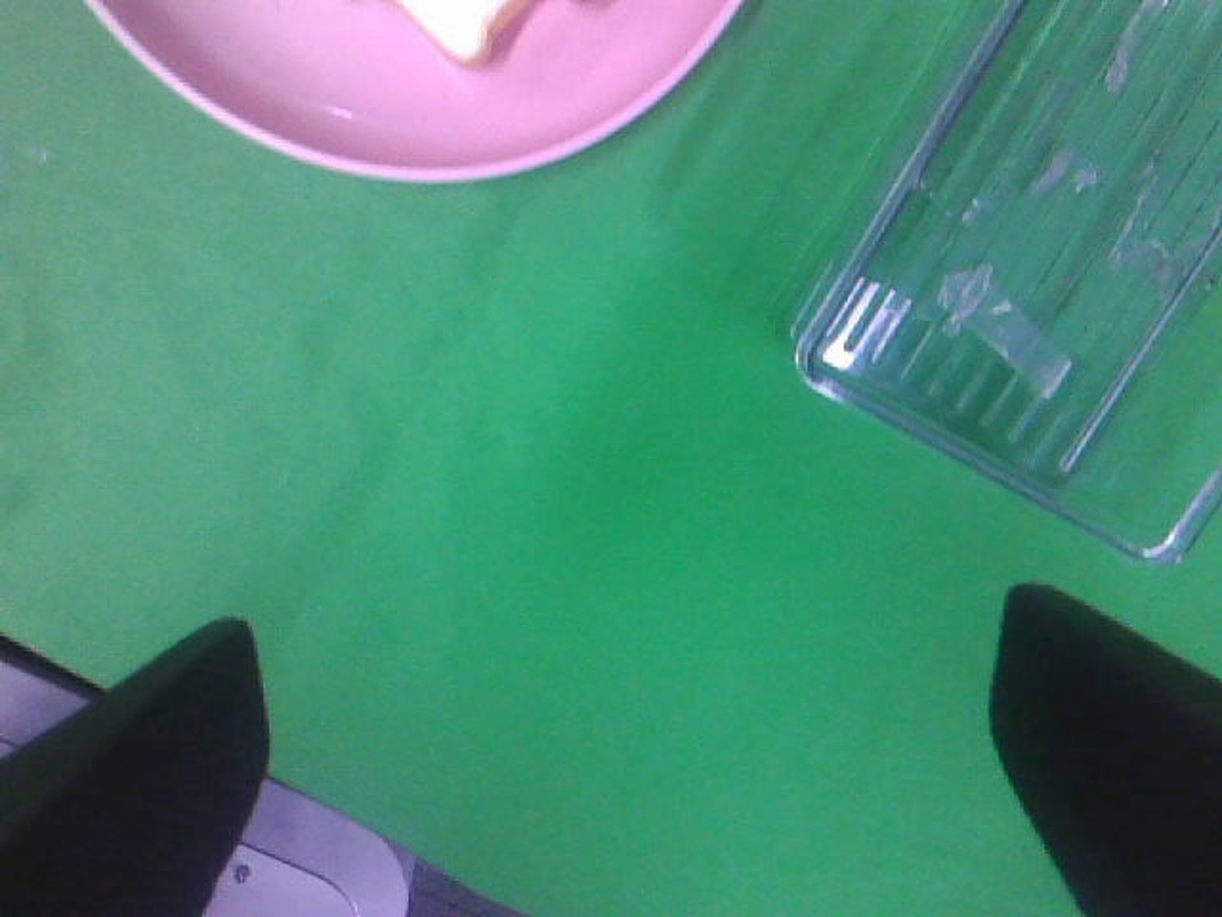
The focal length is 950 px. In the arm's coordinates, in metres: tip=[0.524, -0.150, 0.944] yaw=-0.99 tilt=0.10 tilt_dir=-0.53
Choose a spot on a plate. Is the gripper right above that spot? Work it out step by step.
Plate: at (337, 85)
Going straight down, the gripper lands at: (540, 328)
Offset right in the image ≈ -0.058 m
Offset up in the image ≈ 0.073 m
Image right, in the arm's axes = (cos(yaw), sin(yaw)) = (cos(-0.99), sin(-0.99)) = (0.549, -0.836)
Image up, in the arm's axes = (-sin(yaw), cos(yaw)) = (0.836, 0.549)
Move = offset right · image right + offset up · image up = -0.058 · (0.549, -0.836) + 0.073 · (0.836, 0.549) = (0.029, 0.089) m
Target = tip + move = (0.524, -0.150) + (0.029, 0.089) = (0.553, -0.061) m
Distance to move = √(0.029² + 0.089²) = 0.094 m
Lined up (within 0.02 m)? 0.094 ≥ 0.02, so no
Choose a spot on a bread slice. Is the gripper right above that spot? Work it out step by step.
Bread slice: at (464, 33)
Going straight down, the gripper lands at: (540, 328)
Offset right in the image ≈ -0.021 m
Offset up in the image ≈ 0.087 m
Image right, in the arm's axes = (cos(yaw), sin(yaw)) = (cos(-0.99), sin(-0.99)) = (0.549, -0.836)
Image up, in the arm's axes = (-sin(yaw), cos(yaw)) = (0.836, 0.549)
Move = offset right · image right + offset up · image up = -0.021 · (0.549, -0.836) + 0.087 · (0.836, 0.549) = (0.061, 0.065) m
Target = tip + move = (0.524, -0.150) + (0.061, 0.065) = (0.585, -0.085) m
Distance to move = √(0.061² + 0.065²) = 0.089 m
Lined up (within 0.02 m)? 0.089 ≥ 0.02, so no
